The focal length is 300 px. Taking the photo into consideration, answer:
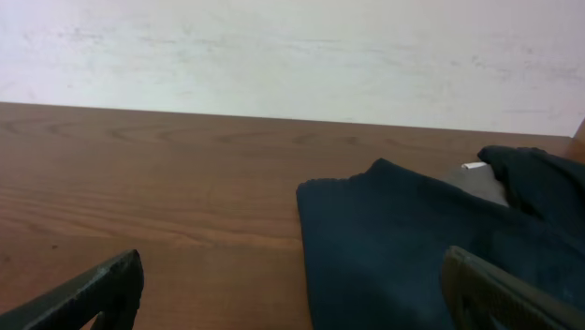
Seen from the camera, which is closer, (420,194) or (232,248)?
(232,248)

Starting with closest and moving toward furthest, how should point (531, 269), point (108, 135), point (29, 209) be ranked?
point (531, 269)
point (29, 209)
point (108, 135)

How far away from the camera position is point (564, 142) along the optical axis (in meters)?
0.577

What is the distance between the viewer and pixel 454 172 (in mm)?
450

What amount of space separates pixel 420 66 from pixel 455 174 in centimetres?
21.3

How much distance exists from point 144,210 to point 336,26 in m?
0.411

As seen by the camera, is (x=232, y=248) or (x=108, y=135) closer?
(x=232, y=248)

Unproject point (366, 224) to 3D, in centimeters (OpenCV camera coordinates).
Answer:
(8.4, 6.7, 34.5)

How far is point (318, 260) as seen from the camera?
0.996 ft

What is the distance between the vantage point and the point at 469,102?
56.9cm

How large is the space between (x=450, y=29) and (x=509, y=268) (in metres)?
0.398

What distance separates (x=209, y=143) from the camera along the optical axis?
1.650 feet

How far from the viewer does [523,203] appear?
35.2 cm

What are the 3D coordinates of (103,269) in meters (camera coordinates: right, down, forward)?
(-0.050, 0.028, 0.080)

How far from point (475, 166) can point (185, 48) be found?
51.8 cm

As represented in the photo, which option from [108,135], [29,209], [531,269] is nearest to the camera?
[531,269]

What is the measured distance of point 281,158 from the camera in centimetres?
47.3

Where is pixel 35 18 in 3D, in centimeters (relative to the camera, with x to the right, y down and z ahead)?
(-45.7, -26.0, 52.7)

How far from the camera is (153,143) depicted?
1.619 ft

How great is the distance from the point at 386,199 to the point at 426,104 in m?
0.283

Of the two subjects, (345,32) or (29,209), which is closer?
(29,209)

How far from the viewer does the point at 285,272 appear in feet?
0.966

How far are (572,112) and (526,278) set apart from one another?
478 mm
